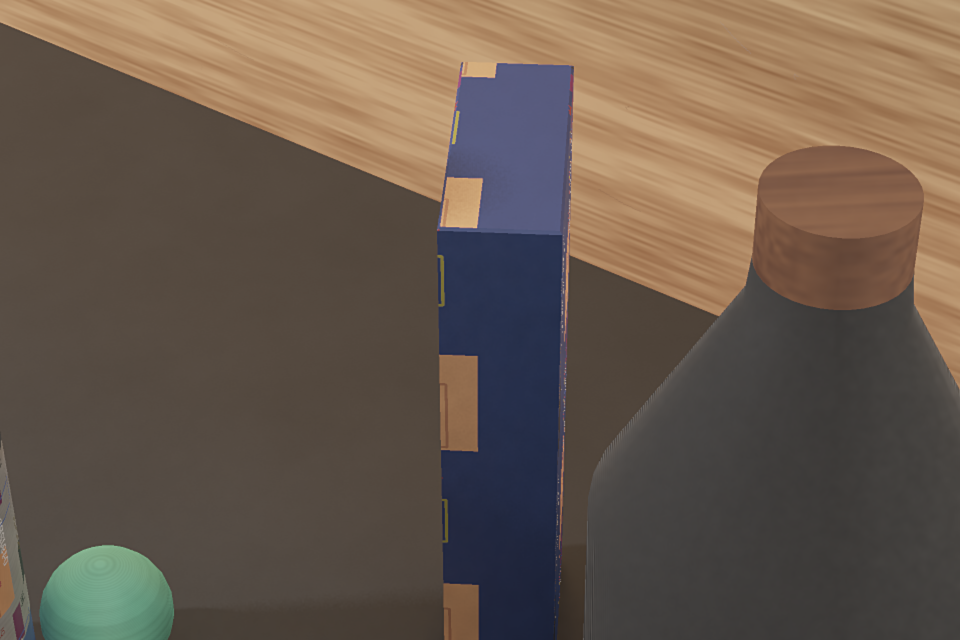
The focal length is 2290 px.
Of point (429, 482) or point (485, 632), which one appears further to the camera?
point (429, 482)

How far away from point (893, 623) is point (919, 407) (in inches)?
1.61

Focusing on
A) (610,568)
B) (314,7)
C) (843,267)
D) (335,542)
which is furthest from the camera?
(314,7)

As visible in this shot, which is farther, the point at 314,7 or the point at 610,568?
the point at 314,7

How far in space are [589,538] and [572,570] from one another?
1.065 ft

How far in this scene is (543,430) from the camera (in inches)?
25.35

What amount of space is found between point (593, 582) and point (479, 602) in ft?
0.74

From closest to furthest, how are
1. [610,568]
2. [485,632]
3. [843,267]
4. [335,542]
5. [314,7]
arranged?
[843,267] < [610,568] < [485,632] < [335,542] < [314,7]

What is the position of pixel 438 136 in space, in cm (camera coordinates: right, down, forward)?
(-2.0, -8.9, 110.9)

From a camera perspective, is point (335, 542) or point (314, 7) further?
point (314, 7)

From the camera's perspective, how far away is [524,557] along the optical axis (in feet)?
2.21

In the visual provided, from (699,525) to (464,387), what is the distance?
0.21m

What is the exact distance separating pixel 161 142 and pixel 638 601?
0.59 metres

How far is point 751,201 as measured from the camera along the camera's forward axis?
1010 millimetres

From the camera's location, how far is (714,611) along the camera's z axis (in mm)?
434

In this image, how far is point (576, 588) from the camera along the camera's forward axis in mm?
778

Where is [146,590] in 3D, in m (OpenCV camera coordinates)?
(-0.106, 0.086, 0.727)

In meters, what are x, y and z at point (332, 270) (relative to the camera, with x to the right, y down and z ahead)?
(-0.059, -0.020, 0.923)

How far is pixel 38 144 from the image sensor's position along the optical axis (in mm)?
998

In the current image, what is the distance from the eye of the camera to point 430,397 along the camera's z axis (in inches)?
33.84

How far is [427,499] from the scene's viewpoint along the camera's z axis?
0.81 meters

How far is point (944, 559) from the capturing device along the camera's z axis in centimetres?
43.3

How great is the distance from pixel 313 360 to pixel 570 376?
0.323ft
